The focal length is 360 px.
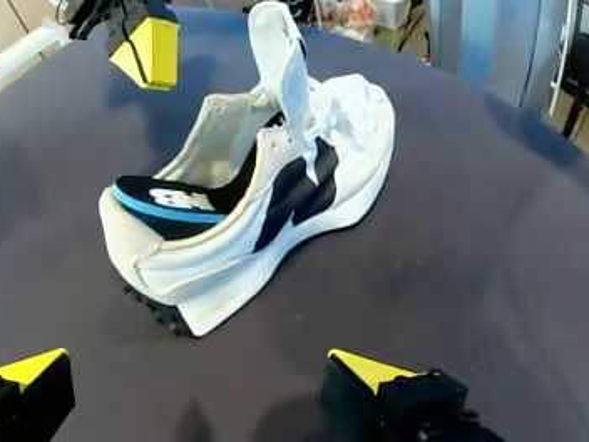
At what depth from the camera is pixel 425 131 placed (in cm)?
36.1

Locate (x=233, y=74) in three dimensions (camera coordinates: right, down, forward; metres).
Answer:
(-0.079, -0.210, 0.473)

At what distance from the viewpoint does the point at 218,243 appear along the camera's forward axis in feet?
0.675

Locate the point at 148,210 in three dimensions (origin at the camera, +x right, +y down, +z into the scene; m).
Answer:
(-0.077, -0.006, 0.175)

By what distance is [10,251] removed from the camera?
0.322m

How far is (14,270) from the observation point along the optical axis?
305 millimetres

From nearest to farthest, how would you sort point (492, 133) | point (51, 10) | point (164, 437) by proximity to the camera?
1. point (164, 437)
2. point (492, 133)
3. point (51, 10)

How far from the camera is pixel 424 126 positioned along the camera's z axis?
14.38 inches

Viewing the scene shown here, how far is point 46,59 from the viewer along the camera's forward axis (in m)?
0.734

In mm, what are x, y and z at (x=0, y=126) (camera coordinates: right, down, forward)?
(-602, -209, 536)

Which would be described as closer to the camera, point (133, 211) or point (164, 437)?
point (133, 211)

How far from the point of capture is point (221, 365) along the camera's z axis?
0.783 feet

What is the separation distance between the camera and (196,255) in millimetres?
203

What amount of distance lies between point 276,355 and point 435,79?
15.16 inches

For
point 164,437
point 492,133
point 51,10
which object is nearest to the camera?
point 164,437

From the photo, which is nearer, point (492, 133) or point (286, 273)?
point (286, 273)

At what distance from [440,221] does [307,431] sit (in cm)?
19.8

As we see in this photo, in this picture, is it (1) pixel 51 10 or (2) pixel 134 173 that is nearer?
(2) pixel 134 173

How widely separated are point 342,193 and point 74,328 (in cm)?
25.8

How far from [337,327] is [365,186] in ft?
0.373

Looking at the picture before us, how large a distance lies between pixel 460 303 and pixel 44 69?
38.62 inches

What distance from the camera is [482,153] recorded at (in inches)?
13.17

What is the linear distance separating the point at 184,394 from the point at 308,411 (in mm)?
90
